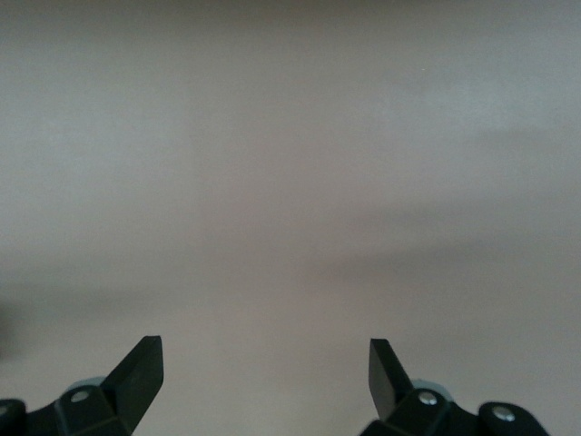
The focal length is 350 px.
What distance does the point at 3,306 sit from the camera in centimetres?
53.6

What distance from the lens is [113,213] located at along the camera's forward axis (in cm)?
52.5

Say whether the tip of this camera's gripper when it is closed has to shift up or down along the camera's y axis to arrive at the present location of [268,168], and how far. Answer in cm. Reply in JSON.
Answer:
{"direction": "up", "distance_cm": 13.7}

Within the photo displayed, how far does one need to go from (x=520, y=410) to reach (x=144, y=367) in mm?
125

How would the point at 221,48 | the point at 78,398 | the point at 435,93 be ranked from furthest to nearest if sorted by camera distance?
the point at 435,93, the point at 221,48, the point at 78,398

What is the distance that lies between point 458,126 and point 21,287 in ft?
2.358

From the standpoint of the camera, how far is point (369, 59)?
517mm

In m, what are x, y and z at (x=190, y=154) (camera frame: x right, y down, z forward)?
(-0.152, -0.096, 0.520)

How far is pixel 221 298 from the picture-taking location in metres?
0.560

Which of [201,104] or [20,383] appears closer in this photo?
[201,104]

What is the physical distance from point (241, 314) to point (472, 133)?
1.528 ft

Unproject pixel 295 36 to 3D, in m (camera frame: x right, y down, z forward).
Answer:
(0.004, -0.263, 0.504)

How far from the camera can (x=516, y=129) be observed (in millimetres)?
550

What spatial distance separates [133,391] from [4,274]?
55.7cm

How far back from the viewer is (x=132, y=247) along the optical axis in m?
0.536

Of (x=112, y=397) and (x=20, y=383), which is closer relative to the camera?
(x=112, y=397)

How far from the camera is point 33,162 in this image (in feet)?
1.655

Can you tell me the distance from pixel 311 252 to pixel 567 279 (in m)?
0.450

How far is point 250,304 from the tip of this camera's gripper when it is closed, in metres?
0.412

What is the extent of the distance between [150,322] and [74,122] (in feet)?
1.055

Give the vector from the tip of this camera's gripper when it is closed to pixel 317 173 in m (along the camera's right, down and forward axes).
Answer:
(0.048, -0.131, 0.375)

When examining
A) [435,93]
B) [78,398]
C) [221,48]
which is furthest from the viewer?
[435,93]

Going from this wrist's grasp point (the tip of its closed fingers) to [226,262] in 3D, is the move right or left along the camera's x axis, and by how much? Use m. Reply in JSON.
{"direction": "left", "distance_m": 0.093}

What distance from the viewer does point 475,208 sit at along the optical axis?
567 mm

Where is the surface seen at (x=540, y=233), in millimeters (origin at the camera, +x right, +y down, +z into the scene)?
(415, 24, 583)

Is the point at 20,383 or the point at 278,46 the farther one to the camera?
the point at 20,383

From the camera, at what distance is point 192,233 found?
53.9 cm
